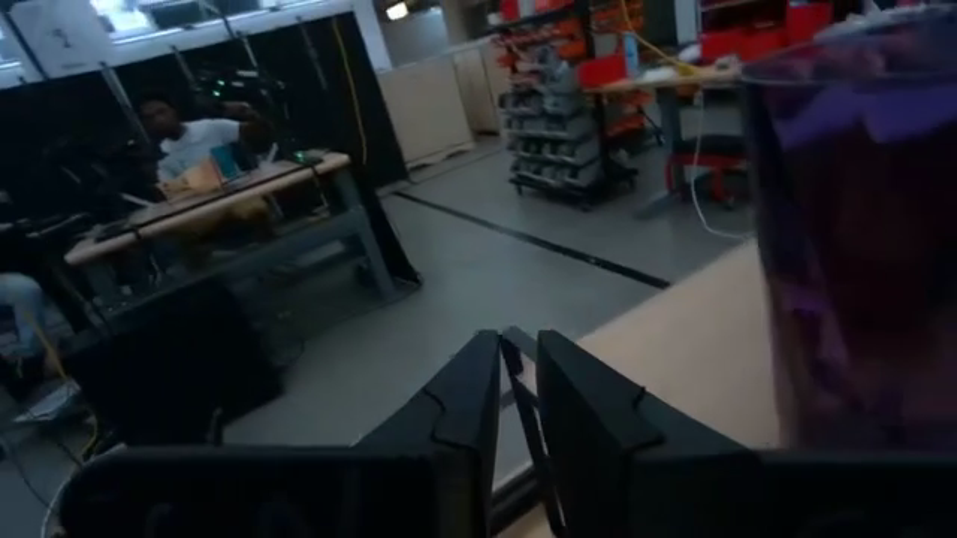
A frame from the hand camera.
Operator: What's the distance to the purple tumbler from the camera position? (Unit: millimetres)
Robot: Roughly 91 millimeters.
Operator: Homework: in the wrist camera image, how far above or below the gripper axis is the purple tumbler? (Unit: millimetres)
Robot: 56 millimeters up.
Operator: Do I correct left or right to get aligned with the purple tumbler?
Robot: Right.
